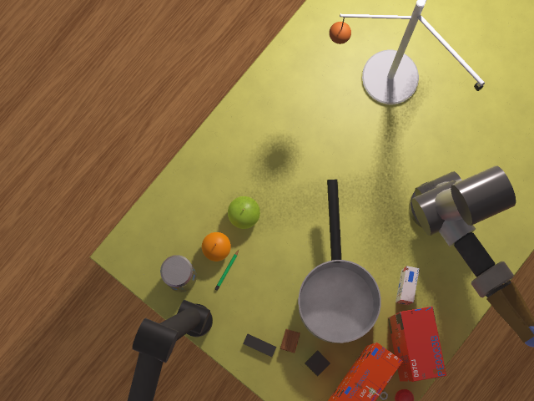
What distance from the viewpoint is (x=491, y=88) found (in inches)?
85.78

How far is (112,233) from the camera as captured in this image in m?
2.120

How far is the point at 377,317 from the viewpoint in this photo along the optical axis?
6.538ft

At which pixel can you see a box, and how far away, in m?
[417, 344], 1.881 m

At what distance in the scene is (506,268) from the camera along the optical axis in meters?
1.809

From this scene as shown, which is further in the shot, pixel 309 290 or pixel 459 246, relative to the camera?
pixel 309 290

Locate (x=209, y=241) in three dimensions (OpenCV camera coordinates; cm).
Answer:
(-12.3, 8.6, 206.2)

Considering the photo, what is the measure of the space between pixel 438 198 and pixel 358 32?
0.546 metres

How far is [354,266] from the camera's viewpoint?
2.033 metres

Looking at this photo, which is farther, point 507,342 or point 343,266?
point 507,342

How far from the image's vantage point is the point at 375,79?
2.168 meters

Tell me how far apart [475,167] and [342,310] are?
0.432 meters

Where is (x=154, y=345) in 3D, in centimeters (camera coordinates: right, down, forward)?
(-17.2, 22.2, 149.8)

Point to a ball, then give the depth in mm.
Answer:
[340,33], 1854 mm

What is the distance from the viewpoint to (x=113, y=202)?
9.574 ft

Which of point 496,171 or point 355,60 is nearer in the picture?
point 496,171

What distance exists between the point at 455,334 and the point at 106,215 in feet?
4.052

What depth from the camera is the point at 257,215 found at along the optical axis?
6.816ft

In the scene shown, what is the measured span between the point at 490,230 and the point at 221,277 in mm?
592
